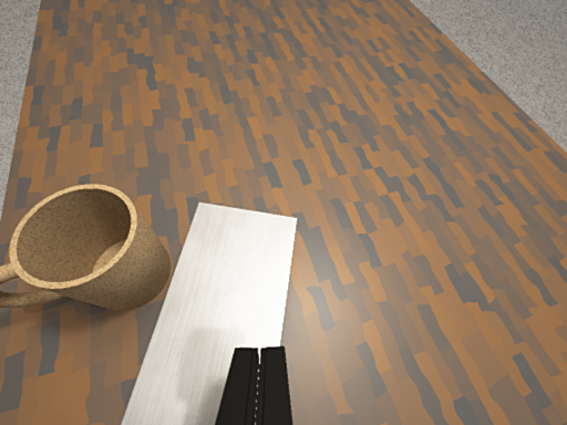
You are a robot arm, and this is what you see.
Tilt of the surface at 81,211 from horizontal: 89°
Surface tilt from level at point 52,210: 90°
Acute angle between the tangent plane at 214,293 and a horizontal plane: 0°
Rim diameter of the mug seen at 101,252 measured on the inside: 6.3 centimeters
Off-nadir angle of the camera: 30°
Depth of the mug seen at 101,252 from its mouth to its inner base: 7.8 centimeters
